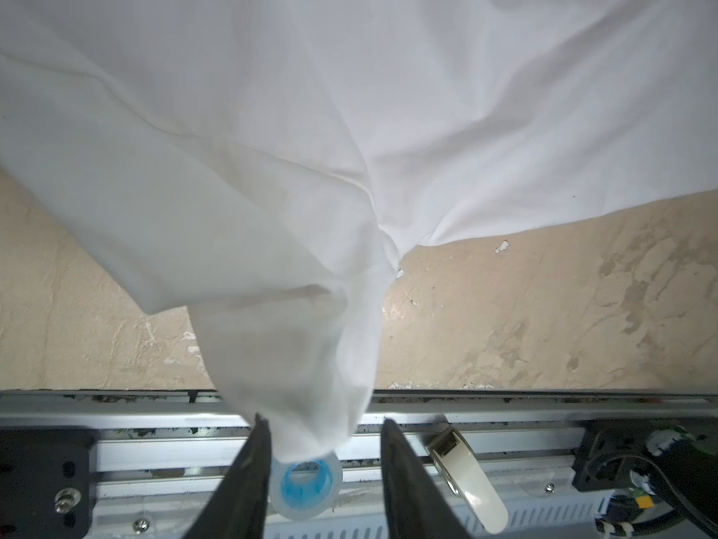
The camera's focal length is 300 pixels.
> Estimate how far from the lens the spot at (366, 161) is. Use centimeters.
~17.8 centimeters.
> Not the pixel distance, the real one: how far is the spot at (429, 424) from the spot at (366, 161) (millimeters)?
~195 millimeters.
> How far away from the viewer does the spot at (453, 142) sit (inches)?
~7.6 inches.
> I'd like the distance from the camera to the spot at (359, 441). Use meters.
~0.230 meters.
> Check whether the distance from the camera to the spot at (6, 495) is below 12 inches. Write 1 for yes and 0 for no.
1
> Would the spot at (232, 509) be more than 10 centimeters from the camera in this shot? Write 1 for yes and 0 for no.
0
